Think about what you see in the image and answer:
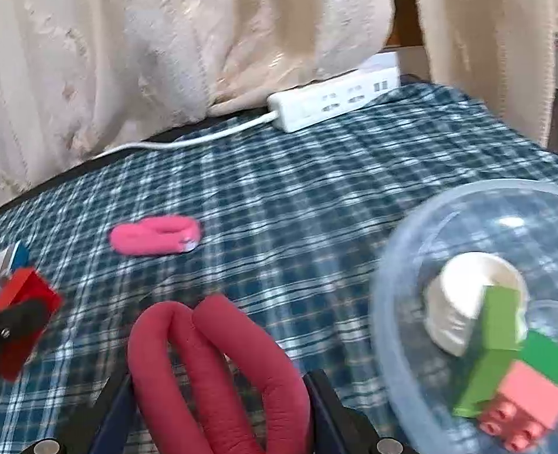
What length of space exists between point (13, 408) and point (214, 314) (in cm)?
19.4

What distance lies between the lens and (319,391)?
9.7 centimetres

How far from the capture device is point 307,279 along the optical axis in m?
0.229

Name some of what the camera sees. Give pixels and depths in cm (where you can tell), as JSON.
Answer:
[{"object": "dark pink foam roller", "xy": [219, 399], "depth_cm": 10.4}, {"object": "clear bowl", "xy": [442, 234]}, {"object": "white cap", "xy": [472, 305], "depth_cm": 16.4}]

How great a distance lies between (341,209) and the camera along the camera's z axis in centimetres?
28.1

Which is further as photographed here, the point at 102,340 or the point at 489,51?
the point at 489,51

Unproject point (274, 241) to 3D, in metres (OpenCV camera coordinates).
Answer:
(-0.003, 0.010, 0.266)

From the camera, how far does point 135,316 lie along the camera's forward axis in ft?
0.755

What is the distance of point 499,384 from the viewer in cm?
11.6

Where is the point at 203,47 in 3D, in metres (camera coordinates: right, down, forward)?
(-0.084, -0.226, 0.403)

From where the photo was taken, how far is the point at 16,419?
169 millimetres

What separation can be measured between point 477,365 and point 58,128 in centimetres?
55.9

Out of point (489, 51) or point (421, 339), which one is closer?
point (421, 339)

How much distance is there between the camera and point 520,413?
0.109 m

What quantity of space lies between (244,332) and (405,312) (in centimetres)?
11.8

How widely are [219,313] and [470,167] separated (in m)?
0.285

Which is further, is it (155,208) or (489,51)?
(489,51)

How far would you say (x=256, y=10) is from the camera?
436 millimetres
